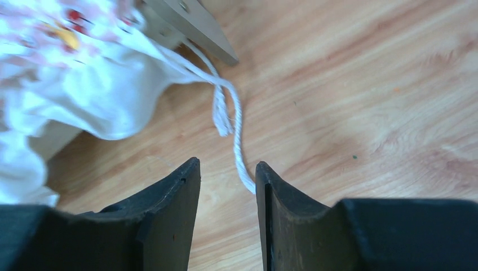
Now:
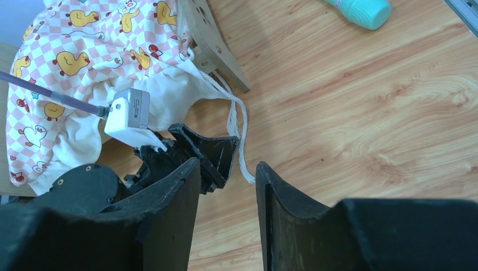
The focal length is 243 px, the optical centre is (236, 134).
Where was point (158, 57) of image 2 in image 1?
[86, 31]
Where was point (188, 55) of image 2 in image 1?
[135, 22]
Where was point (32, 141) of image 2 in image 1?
out of view
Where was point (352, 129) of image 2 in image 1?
[396, 109]
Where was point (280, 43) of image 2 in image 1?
out of view
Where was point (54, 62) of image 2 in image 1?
out of view
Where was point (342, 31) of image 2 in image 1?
out of view
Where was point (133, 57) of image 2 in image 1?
[50, 34]
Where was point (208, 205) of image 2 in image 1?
[203, 223]
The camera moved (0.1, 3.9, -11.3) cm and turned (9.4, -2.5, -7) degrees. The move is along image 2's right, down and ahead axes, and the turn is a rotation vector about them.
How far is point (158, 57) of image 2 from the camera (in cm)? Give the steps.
In image 1: (86, 31)
Lens distortion: small
With the camera's turn undone = (86, 31) rotated by (-9.4, 2.5, 7) degrees = (118, 62)
Parallax in x = 118 − 158 = -40 px
Pixels from centre = 118 − 236 = -118 px
Depth = (focal length × move right − pixels from centre × move ahead) / parallax = (243 × 0.1 − (-118) × (-11.3)) / (-40) = (24.3 − 1333.4) / (-40) = -1309.1 / (-40) = 32.7 cm
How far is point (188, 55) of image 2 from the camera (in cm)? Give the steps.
In image 1: (135, 22)
Lens distortion: small
With the camera's turn undone = (135, 22) rotated by (-9.4, 2.5, 7) degrees = (164, 59)
Parallax in x = 164 − 188 = -24 px
Pixels from centre = 164 − 236 = -72 px
Depth = (focal length × move right − pixels from centre × move ahead) / parallax = (243 × 0.1 − (-72) × (-11.3)) / (-24) = (24.3 − 813.6) / (-24) = -789.3 / (-24) = 32.9 cm
